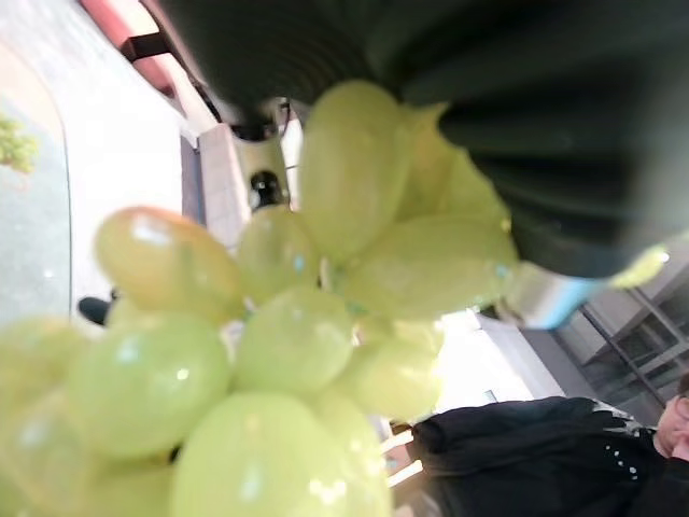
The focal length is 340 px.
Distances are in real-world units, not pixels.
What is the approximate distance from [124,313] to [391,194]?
0.06m

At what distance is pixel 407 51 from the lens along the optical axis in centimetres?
5.3

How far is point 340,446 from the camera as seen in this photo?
0.07 m

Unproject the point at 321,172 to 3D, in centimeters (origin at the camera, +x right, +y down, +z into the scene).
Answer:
(-0.6, -2.2, 7.1)

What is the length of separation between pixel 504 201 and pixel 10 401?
10.4 cm

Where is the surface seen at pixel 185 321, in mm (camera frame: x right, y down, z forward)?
(-33, 9, 68)

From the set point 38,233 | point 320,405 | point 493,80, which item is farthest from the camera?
point 38,233

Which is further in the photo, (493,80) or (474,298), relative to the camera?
(474,298)

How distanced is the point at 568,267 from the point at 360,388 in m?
0.05

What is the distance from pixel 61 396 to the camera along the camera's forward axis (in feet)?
0.21

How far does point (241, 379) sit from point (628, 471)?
93.8cm

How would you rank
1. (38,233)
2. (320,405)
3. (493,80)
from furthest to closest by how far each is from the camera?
(38,233), (320,405), (493,80)

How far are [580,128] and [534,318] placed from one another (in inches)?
1.82

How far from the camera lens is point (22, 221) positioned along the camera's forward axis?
563 millimetres

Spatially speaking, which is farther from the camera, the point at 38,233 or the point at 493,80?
the point at 38,233

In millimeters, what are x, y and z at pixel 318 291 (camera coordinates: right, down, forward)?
(-7, 3, 75)

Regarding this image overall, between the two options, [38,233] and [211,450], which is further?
[38,233]

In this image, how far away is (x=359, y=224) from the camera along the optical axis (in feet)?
0.24

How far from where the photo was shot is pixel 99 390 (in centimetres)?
6.0

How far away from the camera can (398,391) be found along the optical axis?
0.09 metres

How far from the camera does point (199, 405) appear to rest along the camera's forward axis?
6.1 centimetres

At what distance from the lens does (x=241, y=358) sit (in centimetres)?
6.8

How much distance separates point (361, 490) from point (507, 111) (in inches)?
2.85
